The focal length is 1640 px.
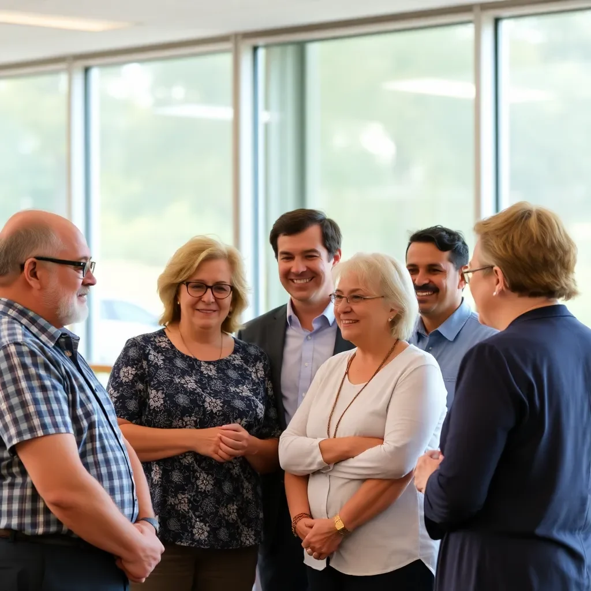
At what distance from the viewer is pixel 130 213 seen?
39.7 feet

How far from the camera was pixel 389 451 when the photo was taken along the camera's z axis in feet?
15.5

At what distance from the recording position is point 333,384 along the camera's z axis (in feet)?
17.0

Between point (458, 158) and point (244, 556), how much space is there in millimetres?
4610

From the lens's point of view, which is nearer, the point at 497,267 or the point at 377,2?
the point at 497,267

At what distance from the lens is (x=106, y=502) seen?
13.1ft

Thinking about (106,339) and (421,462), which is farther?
(106,339)

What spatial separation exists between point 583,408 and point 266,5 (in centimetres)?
584

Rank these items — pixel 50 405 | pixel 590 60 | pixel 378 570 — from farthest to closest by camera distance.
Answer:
pixel 590 60
pixel 378 570
pixel 50 405

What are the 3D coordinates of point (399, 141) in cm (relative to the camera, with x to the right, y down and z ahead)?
(63, -94, 1006)

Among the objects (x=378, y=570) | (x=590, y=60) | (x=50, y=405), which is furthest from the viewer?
(x=590, y=60)

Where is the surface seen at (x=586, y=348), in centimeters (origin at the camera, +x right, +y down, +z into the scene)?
(69, 13, 391)

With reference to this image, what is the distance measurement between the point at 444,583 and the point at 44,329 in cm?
118

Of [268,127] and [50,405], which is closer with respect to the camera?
[50,405]

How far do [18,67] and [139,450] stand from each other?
25.5 feet

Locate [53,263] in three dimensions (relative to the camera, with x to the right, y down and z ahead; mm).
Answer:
(-624, -83, 4243)

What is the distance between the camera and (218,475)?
17.8 ft

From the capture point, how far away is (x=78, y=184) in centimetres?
1228

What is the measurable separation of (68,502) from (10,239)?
75 cm

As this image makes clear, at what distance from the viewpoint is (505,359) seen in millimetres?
3682

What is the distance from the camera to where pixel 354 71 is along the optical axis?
10.2 meters

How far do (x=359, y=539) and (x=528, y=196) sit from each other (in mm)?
4735

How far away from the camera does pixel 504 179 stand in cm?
938
